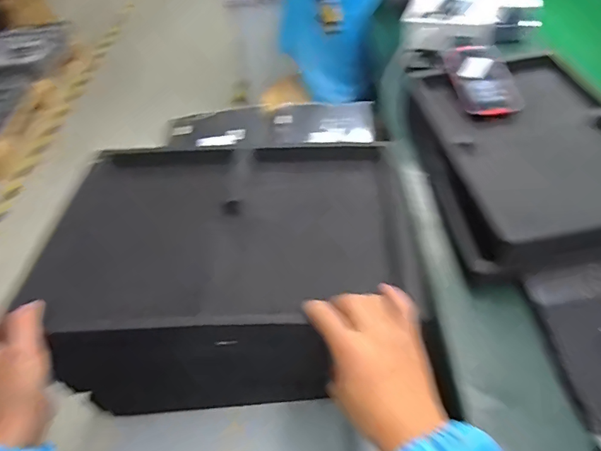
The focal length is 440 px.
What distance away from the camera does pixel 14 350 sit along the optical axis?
423mm

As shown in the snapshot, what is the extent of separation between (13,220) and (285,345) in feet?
5.566

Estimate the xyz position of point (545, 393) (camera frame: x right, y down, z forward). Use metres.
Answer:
(0.272, 0.187, 0.467)

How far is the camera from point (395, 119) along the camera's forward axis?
79.0 cm

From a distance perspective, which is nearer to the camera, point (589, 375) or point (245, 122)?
point (589, 375)

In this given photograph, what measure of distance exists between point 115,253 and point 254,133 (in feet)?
1.220

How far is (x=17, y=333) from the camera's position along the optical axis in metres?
0.431

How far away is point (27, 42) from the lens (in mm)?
2192

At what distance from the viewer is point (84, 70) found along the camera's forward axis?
7.760 feet

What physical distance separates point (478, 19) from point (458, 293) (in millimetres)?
605

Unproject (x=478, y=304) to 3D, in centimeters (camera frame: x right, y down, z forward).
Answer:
(23.0, 10.1, 54.8)

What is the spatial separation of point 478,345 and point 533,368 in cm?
6.5

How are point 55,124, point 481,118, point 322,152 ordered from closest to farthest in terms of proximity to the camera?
point 322,152
point 481,118
point 55,124

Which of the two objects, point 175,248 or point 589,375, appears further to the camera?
point 175,248

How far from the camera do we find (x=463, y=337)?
0.534 metres

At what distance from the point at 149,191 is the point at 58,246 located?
126 millimetres

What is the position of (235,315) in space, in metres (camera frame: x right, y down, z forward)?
(-0.065, 0.090, 0.449)

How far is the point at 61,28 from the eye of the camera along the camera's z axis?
237.4cm

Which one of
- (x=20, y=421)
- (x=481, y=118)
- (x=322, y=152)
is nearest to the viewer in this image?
(x=20, y=421)

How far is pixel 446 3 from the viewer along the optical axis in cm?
91.1

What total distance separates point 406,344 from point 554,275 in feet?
0.865

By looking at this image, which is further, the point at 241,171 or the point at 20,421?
the point at 241,171

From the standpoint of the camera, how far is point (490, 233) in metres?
0.545
